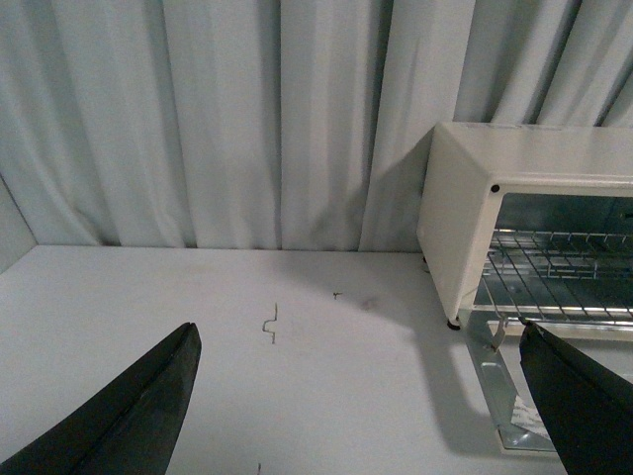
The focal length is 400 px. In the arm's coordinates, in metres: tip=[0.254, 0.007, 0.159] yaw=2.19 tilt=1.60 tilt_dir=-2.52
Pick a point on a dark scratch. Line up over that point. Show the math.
Dark scratch: pixel (264, 331)
Spot straight below the gripper: below the picture
Offset right in the picture ≈ -0.059 m
Offset up in the picture ≈ 0.285 m
Picture right, in the arm's axes = (cos(yaw), sin(yaw)) = (cos(2.19), sin(2.19)) = (-0.580, 0.814)
Picture up, in the arm's axes = (-sin(yaw), cos(yaw)) = (-0.814, -0.580)
Move = offset right × picture right + offset up × picture up = -0.059 × (-0.580, 0.814) + 0.285 × (-0.814, -0.580) = (-0.198, -0.213) m
New position = tip + move = (0.254, 0.007) + (-0.198, -0.213) = (0.056, -0.206) m
Length of the move = √((-0.198)² + (-0.213)²) = 0.291 m
Lined up to begin with (within 0.02 m)? 0.291 ≥ 0.02, so no
